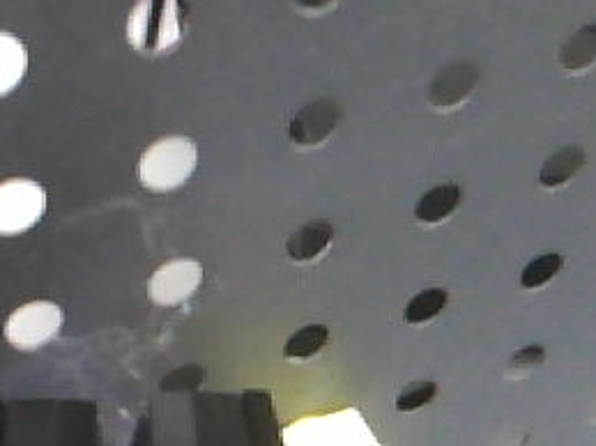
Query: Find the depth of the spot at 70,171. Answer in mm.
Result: 114 millimetres
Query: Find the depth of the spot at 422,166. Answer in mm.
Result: 135 millimetres
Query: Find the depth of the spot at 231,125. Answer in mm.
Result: 120 millimetres
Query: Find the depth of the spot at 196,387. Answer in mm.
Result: 139 millimetres
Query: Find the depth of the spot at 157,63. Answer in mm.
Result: 111 millimetres
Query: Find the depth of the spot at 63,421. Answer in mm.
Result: 106 millimetres
